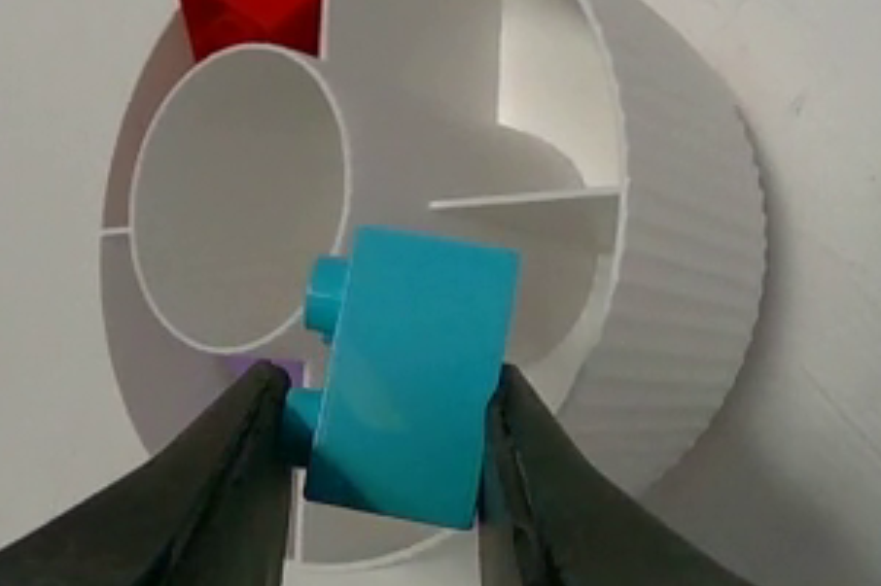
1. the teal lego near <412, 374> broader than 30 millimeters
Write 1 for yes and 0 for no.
0
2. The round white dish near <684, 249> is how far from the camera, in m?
0.22 meters.
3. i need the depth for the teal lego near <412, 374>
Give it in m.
0.13 meters.
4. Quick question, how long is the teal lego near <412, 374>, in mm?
33 millimeters.
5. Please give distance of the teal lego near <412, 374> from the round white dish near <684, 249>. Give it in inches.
4 inches.
